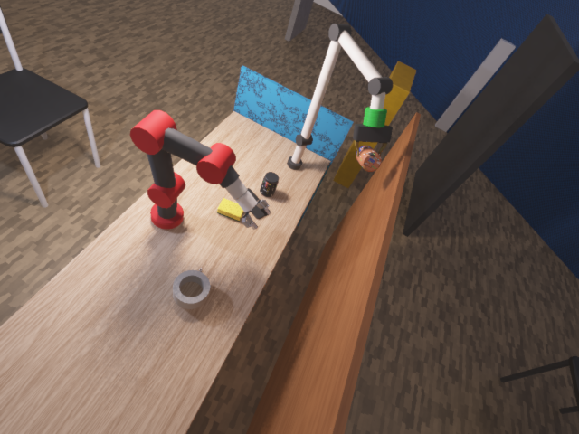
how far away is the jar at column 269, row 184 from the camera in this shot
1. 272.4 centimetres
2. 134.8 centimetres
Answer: 2.
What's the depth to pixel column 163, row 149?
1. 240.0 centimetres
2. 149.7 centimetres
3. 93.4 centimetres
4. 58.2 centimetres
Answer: 3.
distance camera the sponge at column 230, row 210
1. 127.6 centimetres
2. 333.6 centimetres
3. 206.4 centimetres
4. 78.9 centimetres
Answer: 1.
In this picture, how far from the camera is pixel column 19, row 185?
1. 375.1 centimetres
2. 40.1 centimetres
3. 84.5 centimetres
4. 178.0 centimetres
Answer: 4.
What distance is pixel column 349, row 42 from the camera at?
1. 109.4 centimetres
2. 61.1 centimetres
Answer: 1.
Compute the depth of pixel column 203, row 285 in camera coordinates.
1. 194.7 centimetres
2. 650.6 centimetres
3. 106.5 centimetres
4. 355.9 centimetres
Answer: 3.
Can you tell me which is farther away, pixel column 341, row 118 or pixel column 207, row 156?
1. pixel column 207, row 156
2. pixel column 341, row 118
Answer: 2.
